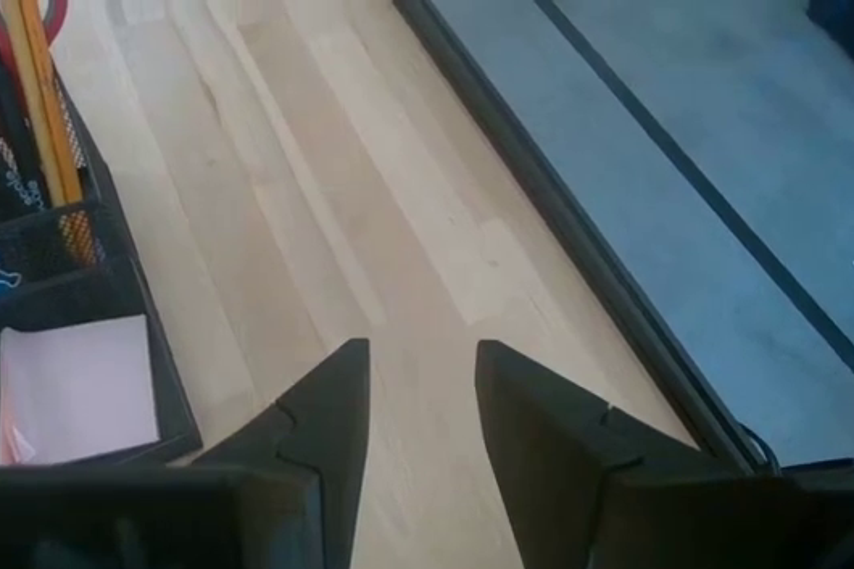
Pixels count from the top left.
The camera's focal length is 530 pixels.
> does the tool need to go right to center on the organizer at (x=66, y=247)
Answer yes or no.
No
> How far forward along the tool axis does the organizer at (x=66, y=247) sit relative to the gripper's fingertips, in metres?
0.159 metres
